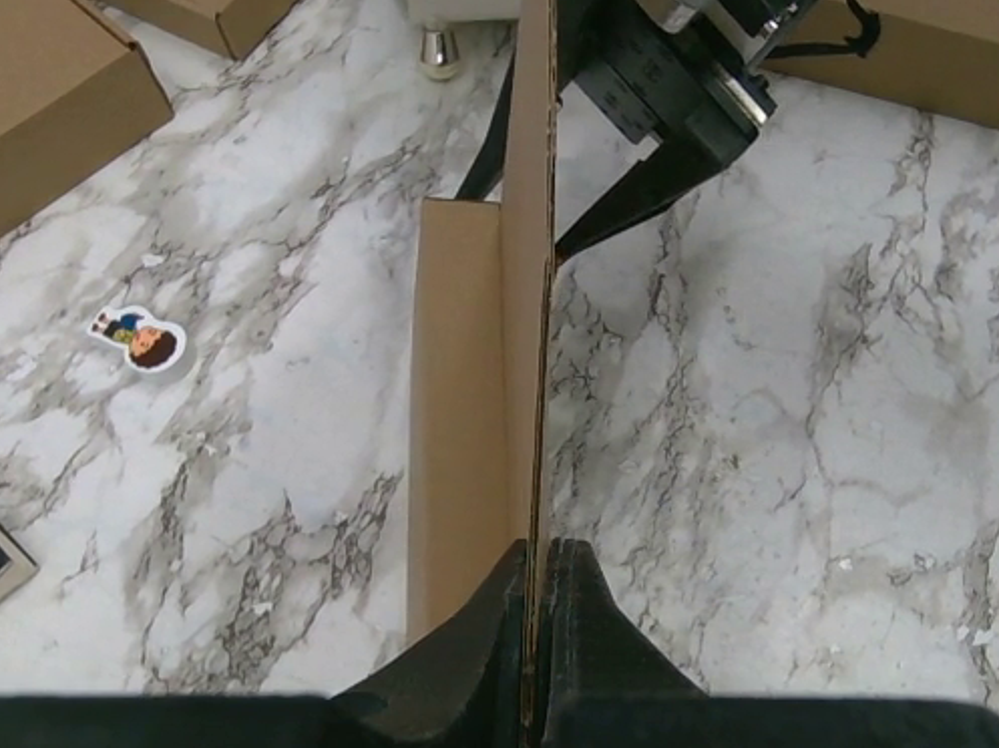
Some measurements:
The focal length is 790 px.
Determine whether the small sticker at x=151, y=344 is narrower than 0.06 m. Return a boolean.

True

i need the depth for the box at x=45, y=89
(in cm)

40 cm

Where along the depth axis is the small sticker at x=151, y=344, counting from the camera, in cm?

39 cm

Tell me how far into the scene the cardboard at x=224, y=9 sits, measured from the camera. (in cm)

45 cm

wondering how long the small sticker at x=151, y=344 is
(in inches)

2 in

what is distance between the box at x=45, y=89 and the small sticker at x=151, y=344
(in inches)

6 in

